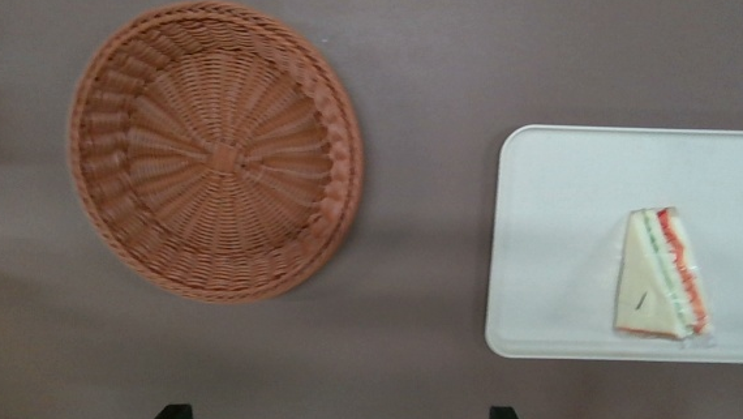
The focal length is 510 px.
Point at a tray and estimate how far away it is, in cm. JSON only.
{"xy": [571, 182], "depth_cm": 54.8}
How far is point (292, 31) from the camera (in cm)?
45.8
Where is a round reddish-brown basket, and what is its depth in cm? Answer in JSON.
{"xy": [215, 142], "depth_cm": 52.8}
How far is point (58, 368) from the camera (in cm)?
61.9
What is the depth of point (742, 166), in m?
0.542
